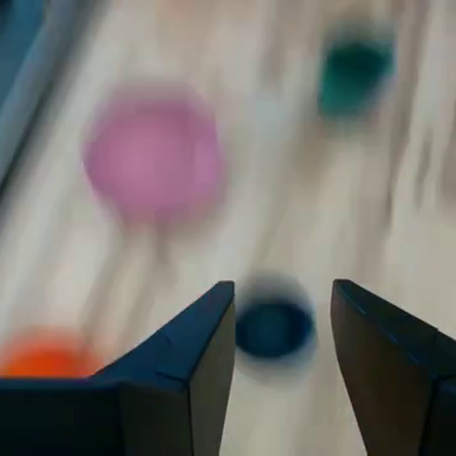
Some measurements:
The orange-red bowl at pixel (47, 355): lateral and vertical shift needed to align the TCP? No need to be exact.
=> left: 23 centimetres, down: 23 centimetres
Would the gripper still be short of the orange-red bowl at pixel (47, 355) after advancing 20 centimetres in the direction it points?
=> yes
